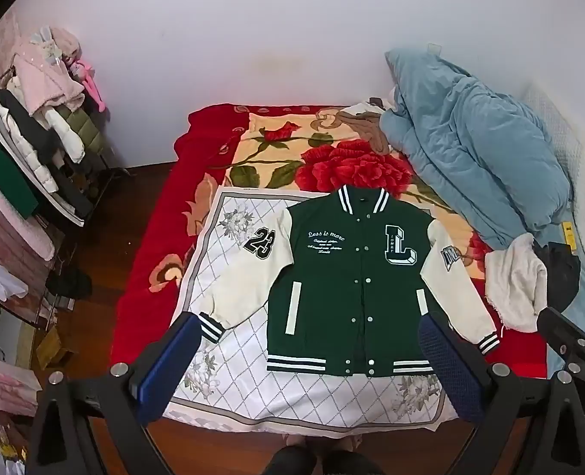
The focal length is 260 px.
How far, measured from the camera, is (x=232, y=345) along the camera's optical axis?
28.65 inches

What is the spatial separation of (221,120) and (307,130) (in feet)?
1.55

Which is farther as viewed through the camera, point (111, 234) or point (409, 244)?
point (111, 234)

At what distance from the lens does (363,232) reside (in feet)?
2.98

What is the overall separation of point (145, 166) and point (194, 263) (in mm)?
1382

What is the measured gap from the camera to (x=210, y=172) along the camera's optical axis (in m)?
1.07

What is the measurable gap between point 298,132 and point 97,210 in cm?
161.2

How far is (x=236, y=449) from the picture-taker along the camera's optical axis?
0.89m

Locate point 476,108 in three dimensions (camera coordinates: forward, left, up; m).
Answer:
(0.792, -0.758, 0.544)

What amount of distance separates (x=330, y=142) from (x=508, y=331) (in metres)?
1.11

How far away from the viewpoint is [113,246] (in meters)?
1.44

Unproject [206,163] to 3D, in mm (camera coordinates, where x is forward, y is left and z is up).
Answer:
(1105, 392, 332)

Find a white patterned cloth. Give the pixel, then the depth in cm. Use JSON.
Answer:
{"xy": [238, 366], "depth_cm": 68.6}

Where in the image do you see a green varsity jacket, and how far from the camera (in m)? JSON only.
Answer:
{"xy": [349, 284], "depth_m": 0.816}

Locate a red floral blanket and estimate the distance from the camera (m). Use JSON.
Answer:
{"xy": [349, 160], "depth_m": 1.094}

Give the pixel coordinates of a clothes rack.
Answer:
(36,151)

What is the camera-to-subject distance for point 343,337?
72.9cm

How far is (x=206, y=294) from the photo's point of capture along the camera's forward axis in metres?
0.79

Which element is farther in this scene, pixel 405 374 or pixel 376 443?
pixel 376 443

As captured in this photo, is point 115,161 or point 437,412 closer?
point 437,412

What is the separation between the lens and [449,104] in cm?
91.7
